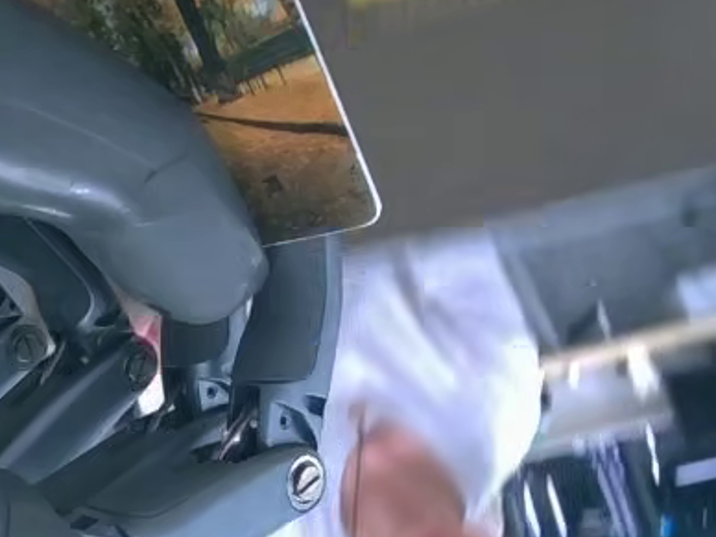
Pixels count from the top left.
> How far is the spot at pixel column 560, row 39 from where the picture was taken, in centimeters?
Roughly 35.2 cm.
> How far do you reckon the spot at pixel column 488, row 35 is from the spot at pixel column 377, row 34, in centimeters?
Roughly 4.6 cm.
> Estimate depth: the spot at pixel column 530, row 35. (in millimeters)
Roughly 353 mm.
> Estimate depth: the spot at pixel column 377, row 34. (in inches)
Roughly 13.8 in.
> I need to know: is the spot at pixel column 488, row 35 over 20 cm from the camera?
Yep.
